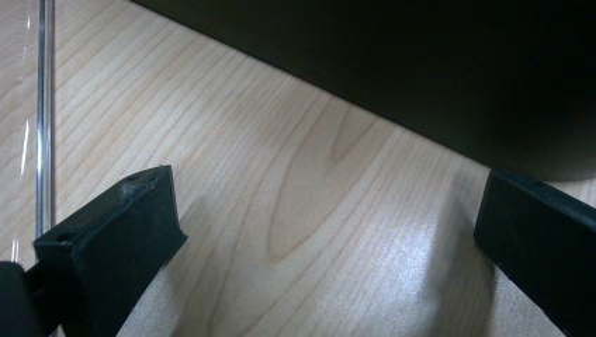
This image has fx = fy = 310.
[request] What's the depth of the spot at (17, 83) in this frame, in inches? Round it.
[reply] about 5 in
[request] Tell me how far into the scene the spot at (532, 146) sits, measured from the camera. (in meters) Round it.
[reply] about 0.09 m
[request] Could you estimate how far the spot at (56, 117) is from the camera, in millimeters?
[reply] about 113 mm
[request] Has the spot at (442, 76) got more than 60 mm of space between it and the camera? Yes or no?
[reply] yes
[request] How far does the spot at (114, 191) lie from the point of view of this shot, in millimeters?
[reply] about 71 mm
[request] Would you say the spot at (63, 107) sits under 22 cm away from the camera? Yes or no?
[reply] yes
